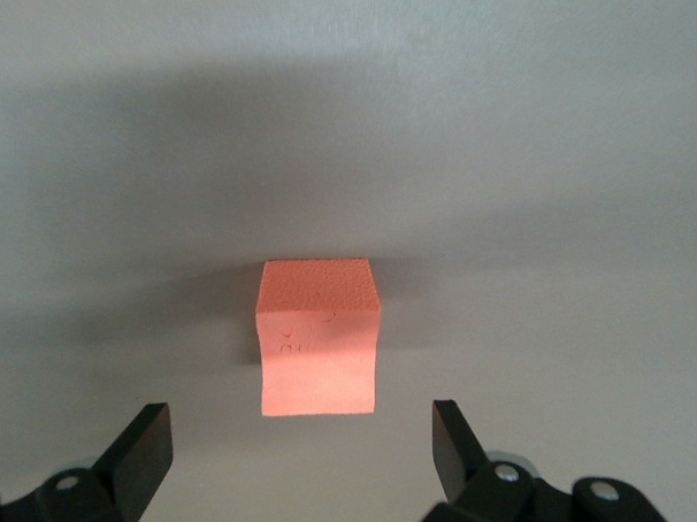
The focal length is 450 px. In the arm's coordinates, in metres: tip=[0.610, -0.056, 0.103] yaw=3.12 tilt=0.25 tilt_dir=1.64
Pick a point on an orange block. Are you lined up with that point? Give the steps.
Orange block: pixel (318, 314)
Where the gripper would land: (305, 340)
Error right in the picture ≈ 0.007 m
Error up in the picture ≈ 0.013 m
Picture right, in the arm's axes = (cos(yaw), sin(yaw)) = (cos(3.12), sin(3.12)) = (-1.000, 0.022)
Picture up, in the arm's axes = (-sin(yaw), cos(yaw)) = (-0.022, -1.000)
Move = error right × picture right + error up × picture up = 0.007 × (-1.000, 0.022) + 0.013 × (-0.022, -1.000) = (-0.007, -0.013) m
Goal = tip + move = (0.610, -0.056) + (-0.007, -0.013) = (0.603, -0.069) m
Length of the move = √((-0.007)² + (-0.013)²) = 0.015 m
Lined up (within 0.02 m)? 0.015 < 0.02, so yes
